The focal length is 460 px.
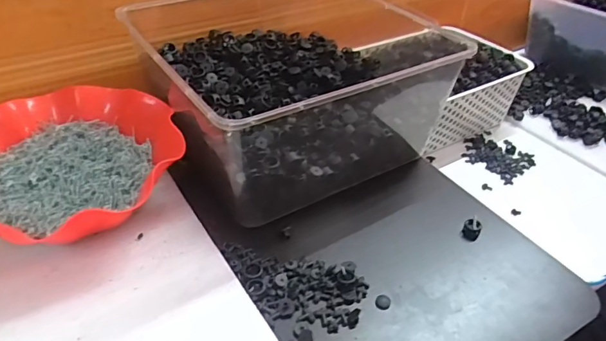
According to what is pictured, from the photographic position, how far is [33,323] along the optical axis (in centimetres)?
37.2

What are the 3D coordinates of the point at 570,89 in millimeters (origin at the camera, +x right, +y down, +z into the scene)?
(554, -169, 954)

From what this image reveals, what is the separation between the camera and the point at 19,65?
0.530 m

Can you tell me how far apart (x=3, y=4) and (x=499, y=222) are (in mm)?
576

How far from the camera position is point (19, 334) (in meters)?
0.365

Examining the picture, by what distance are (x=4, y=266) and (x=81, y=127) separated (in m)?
0.174

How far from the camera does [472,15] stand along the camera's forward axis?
3.725ft

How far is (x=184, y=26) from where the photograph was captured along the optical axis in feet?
1.943

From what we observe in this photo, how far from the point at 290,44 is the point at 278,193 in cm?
27.4

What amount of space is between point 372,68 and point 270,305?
0.354 meters

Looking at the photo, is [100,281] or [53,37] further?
[53,37]

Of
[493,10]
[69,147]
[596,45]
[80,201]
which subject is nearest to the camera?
[80,201]

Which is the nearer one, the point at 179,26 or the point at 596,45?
the point at 179,26

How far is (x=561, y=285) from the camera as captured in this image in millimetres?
413

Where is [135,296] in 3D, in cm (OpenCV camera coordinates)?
(-14.1, 10.7, 38.9)

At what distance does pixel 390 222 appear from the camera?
1.629 ft

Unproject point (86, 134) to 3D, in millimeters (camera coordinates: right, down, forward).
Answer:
(-243, -40, 517)

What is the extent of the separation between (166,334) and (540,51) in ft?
3.317

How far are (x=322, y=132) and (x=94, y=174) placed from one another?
247 millimetres

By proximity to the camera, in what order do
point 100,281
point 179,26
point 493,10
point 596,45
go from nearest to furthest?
point 100,281 < point 179,26 < point 596,45 < point 493,10

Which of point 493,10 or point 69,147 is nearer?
point 69,147

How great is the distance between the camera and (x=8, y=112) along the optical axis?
1.665ft

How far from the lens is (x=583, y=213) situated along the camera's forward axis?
2.474ft
